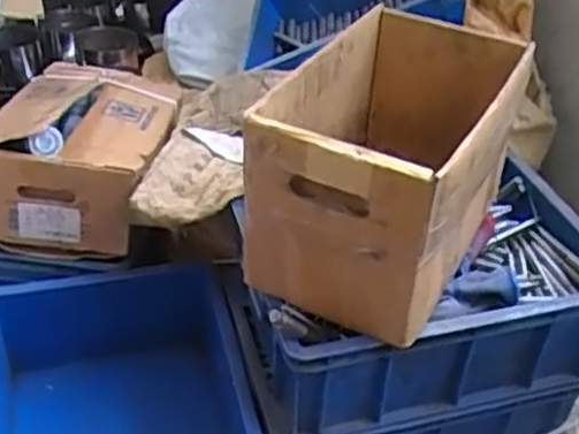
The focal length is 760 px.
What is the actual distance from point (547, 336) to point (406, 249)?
24.7 centimetres

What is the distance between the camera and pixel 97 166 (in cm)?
98.2

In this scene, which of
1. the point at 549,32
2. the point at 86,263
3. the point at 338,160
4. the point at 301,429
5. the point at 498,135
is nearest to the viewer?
the point at 338,160

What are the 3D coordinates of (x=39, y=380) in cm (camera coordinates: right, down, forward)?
(-32.5, 21.3, 100.1)

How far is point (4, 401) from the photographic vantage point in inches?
36.73

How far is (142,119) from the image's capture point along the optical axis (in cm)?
110.0

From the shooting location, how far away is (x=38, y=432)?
92.8 centimetres

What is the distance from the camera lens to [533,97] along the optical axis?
4.075ft

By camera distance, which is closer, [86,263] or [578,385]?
[578,385]

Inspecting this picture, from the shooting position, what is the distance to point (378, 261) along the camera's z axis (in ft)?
2.22

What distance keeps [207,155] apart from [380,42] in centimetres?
26.0

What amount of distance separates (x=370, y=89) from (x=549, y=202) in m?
0.26

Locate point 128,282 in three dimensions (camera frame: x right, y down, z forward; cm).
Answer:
(-20.5, 8.4, 97.6)

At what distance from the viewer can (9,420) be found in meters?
0.93

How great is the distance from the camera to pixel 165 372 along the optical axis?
96.9 centimetres

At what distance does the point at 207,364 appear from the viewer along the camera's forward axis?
932 mm

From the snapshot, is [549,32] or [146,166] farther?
[549,32]

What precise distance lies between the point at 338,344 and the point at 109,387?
1.277ft

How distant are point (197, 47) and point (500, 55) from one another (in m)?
0.73

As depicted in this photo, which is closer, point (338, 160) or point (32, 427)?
point (338, 160)

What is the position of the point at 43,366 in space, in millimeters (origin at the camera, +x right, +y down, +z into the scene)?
(-331, 201, 1033)

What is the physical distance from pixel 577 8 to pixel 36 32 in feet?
3.32

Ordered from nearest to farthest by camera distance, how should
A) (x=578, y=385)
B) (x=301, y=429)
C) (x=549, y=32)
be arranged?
1. (x=301, y=429)
2. (x=578, y=385)
3. (x=549, y=32)
